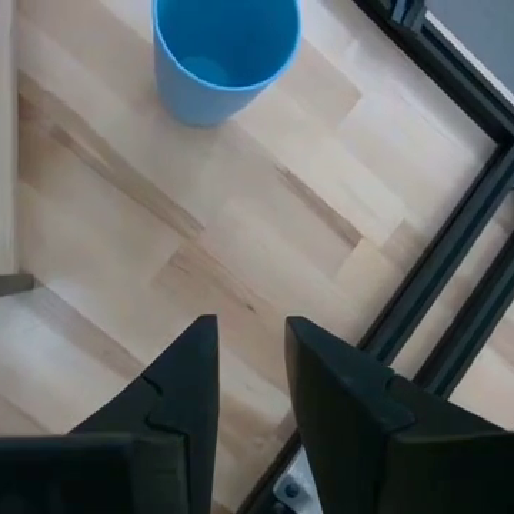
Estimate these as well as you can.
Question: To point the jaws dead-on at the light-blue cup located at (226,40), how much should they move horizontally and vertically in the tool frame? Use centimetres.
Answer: The alignment correction needed for the light-blue cup located at (226,40) in the gripper frame is 0.7 centimetres left and 8.2 centimetres up.

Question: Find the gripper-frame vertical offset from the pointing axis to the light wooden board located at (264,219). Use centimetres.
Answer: The gripper's vertical error to the light wooden board located at (264,219), expressed in its own frame, is 3.9 centimetres down.

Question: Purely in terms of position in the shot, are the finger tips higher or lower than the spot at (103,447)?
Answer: In the shot, the finger tips appear higher than the spot at (103,447).

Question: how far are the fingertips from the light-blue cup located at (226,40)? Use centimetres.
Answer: The light-blue cup located at (226,40) is 26.4 centimetres away.

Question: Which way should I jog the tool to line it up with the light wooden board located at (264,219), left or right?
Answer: Hmm, right.

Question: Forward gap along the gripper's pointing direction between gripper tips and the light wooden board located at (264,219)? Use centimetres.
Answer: Looks like 23.4 centimetres.

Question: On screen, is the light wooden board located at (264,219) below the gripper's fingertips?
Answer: No.

